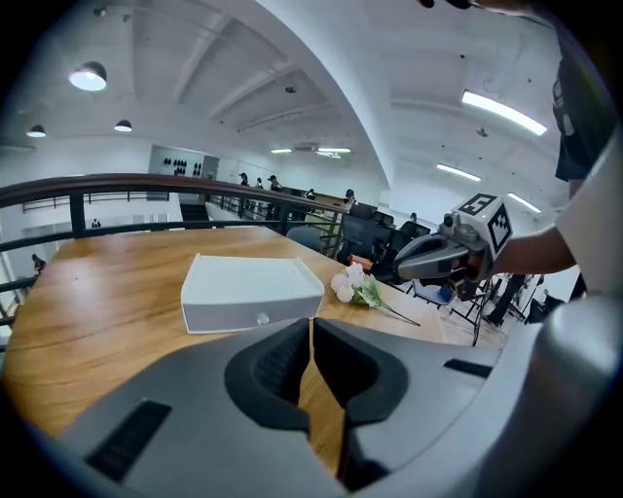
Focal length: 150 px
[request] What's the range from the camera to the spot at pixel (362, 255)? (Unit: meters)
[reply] 1.876 m
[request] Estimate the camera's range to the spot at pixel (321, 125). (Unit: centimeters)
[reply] 385.5 cm
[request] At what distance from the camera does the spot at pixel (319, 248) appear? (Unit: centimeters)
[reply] 129.5 cm
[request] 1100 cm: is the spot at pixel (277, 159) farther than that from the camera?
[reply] No
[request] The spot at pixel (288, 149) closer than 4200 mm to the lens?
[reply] No
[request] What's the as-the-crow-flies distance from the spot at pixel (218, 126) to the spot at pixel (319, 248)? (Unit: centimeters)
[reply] 640.7 cm
